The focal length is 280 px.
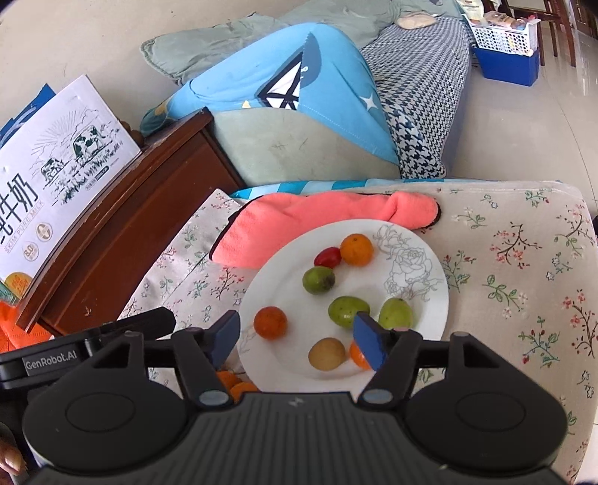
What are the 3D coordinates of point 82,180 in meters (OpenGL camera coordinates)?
(-0.352, 0.117, -0.352)

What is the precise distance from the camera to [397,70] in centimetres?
52.7

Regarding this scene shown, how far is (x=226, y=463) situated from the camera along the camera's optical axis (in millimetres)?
37

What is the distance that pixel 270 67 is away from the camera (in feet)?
1.029

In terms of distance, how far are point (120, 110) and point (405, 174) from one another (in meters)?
0.763

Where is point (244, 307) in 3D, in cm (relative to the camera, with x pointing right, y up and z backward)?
(-5.4, -6.0, -29.1)

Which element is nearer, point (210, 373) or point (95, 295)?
point (210, 373)

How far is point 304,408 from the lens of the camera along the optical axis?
53 mm

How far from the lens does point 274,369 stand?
0.231 metres

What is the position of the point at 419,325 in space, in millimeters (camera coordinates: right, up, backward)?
(99, -59, -200)

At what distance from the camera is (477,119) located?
90.0 centimetres

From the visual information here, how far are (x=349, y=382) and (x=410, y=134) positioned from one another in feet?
1.248

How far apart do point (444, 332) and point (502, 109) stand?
1.269m

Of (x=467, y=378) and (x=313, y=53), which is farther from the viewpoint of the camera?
(x=313, y=53)

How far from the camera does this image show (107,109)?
36.0cm

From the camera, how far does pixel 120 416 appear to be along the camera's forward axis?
0.140 feet

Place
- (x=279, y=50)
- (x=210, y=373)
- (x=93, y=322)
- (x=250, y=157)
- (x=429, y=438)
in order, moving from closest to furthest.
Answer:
(x=429, y=438) → (x=210, y=373) → (x=279, y=50) → (x=93, y=322) → (x=250, y=157)

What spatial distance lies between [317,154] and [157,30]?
2.576 ft

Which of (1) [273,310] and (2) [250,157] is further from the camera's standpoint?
(2) [250,157]

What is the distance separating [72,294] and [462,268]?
512 mm

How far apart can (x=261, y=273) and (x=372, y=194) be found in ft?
0.541

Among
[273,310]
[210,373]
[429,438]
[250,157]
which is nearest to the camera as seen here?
[429,438]

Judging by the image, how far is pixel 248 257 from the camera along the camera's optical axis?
353mm
